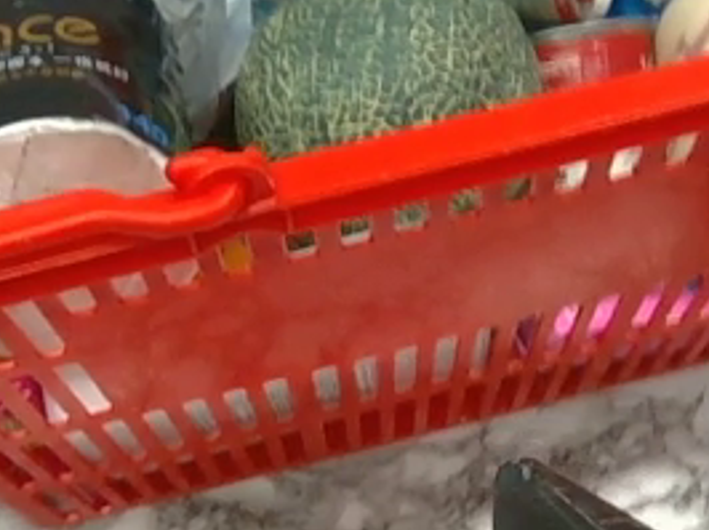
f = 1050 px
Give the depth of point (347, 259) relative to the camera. Maybe 12.1 inches.
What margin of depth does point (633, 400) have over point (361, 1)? Estimated 3.5 inches.
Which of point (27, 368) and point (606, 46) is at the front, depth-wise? Point (27, 368), by the look of it.
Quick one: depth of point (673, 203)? I'd say 13.1 inches.
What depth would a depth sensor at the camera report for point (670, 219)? Somewhere near 13.4 inches.
